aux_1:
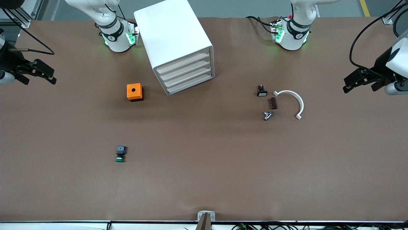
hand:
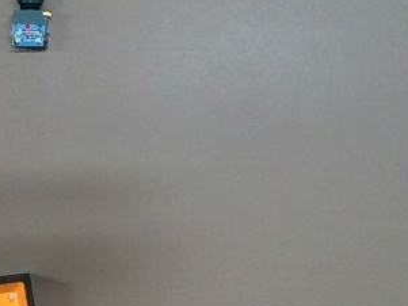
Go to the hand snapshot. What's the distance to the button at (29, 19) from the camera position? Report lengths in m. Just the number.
0.527
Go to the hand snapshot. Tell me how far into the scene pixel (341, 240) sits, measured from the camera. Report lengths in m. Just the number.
0.619
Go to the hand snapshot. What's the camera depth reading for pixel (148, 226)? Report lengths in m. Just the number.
0.594
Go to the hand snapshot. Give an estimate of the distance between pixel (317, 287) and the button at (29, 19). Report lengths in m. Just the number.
0.438
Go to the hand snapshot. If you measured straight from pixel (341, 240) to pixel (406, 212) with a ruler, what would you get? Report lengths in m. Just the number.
0.079
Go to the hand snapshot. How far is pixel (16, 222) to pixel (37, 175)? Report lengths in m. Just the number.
0.060
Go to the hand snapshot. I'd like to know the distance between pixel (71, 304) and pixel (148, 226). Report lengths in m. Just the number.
0.127
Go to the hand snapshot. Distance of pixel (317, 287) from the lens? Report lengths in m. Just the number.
0.622
